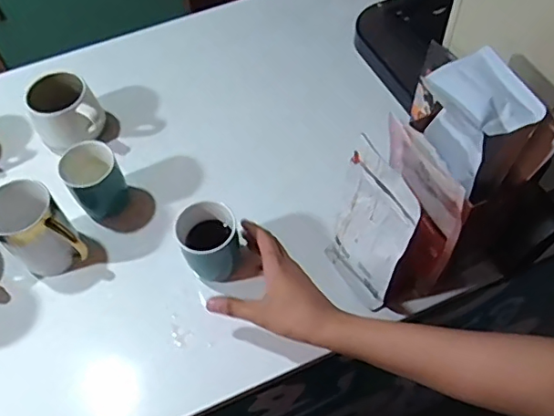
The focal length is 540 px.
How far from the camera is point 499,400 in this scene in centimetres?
44.6

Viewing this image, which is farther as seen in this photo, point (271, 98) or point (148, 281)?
point (271, 98)

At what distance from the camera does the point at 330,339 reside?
49.6cm

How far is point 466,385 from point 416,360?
4.4 centimetres

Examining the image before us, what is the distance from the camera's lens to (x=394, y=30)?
776 millimetres

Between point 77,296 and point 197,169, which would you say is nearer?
point 77,296

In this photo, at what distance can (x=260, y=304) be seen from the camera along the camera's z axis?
0.52 meters

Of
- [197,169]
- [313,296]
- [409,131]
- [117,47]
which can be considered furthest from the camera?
[117,47]

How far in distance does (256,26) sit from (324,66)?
0.462 feet

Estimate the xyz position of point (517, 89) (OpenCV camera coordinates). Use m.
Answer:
(0.202, -0.099, 0.452)

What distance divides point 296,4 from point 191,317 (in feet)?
1.94

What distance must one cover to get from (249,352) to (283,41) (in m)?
0.60

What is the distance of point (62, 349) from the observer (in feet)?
1.97

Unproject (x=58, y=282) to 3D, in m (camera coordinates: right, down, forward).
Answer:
(-0.254, 0.087, 0.626)

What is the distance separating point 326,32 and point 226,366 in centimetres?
61.9

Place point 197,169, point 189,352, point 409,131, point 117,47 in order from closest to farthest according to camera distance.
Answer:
point 409,131 → point 189,352 → point 197,169 → point 117,47

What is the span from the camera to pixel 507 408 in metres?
0.45

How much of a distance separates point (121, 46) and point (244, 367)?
2.018 ft

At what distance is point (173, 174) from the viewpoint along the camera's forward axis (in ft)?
2.26

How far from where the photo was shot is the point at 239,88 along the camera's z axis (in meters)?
1.00

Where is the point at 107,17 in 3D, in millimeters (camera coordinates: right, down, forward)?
(-501, -563, 1592)

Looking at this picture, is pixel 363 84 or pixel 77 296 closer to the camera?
pixel 77 296

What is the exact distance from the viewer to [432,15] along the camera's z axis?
76.4 cm
